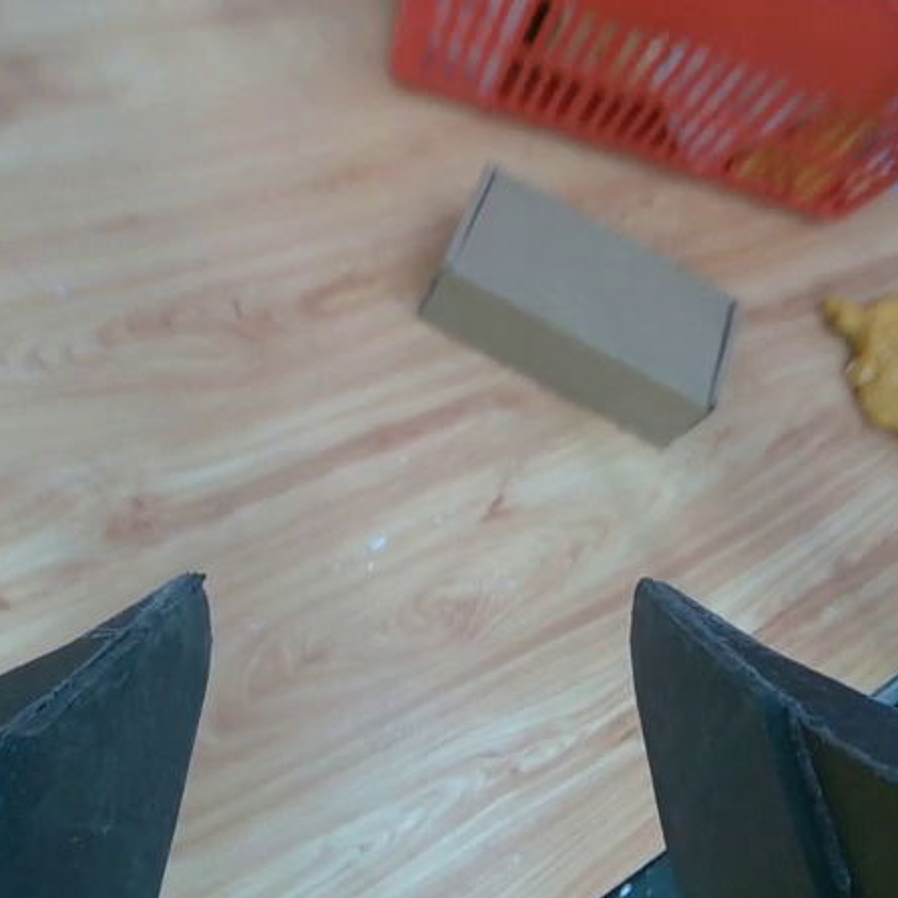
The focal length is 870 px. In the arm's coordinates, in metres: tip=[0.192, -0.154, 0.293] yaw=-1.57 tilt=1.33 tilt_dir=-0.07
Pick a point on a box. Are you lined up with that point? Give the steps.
Box: pixel (585, 312)
Going straight down, the gripper lands at: (242, 776)
Error right in the picture: about 0.167 m
Error up in the picture: about 0.261 m
Picture right, in the arm's axes = (cos(yaw), sin(yaw)) = (cos(-1.57), sin(-1.57)) = (0.001, -1.000)
Picture up, in the arm's axes = (-sin(yaw), cos(yaw)) = (1.000, 0.001)
Move = error right * picture right + error up * picture up = 0.167 * (0.001, -1.000) + 0.261 * (1.000, 0.001) = (0.261, -0.167) m
Goal = tip + move = (0.192, -0.154) + (0.261, -0.167) = (0.453, -0.321) m
Distance to move = sqrt(0.261^2 + (-0.167)^2) = 0.310 m
Lined up (within 0.02 m)? 0.310 >= 0.02, so no
